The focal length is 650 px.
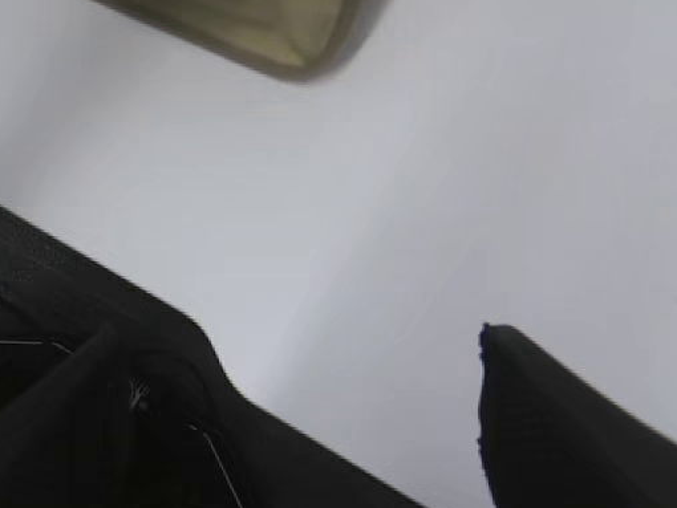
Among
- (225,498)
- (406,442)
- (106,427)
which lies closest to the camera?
(106,427)

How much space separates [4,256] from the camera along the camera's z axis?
3.440 feet

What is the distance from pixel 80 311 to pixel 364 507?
540mm

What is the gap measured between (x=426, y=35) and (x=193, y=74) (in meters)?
0.15

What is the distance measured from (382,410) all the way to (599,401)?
0.945ft

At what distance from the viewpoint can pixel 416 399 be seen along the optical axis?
376 mm

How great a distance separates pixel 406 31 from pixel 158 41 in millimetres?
163

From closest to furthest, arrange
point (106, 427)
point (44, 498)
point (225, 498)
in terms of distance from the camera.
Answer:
point (44, 498)
point (106, 427)
point (225, 498)

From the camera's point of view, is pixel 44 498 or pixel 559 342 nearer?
pixel 44 498

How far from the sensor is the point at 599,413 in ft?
0.30

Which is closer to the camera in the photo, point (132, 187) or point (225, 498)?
point (132, 187)

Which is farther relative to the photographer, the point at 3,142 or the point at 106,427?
the point at 3,142

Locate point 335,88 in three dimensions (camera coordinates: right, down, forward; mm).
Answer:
(-2, -107, 419)

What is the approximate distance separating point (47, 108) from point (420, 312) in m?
0.27

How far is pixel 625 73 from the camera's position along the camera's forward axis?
1.401ft

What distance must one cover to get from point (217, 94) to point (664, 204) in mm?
286

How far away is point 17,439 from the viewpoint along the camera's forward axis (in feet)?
0.27

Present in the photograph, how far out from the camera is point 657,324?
0.39 m

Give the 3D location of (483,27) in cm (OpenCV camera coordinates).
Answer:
(9.5, -14.9, 43.2)

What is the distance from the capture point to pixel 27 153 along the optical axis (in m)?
0.40

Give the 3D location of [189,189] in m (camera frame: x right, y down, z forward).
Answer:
(-0.093, -0.040, 0.400)

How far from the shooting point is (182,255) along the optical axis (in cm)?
39.1

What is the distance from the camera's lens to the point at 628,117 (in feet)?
1.38
